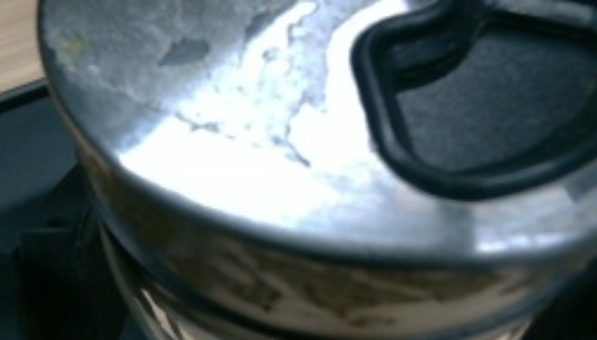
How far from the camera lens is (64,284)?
2.96 inches

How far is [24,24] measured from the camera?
0.292 meters

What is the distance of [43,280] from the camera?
0.075m

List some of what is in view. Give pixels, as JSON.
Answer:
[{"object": "glass jar", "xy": [354, 64]}]

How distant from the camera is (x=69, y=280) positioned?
2.96 inches

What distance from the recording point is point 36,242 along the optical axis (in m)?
0.074

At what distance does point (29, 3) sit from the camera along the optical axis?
0.305m

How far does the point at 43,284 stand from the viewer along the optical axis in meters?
0.075

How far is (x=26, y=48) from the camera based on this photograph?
11.02 inches
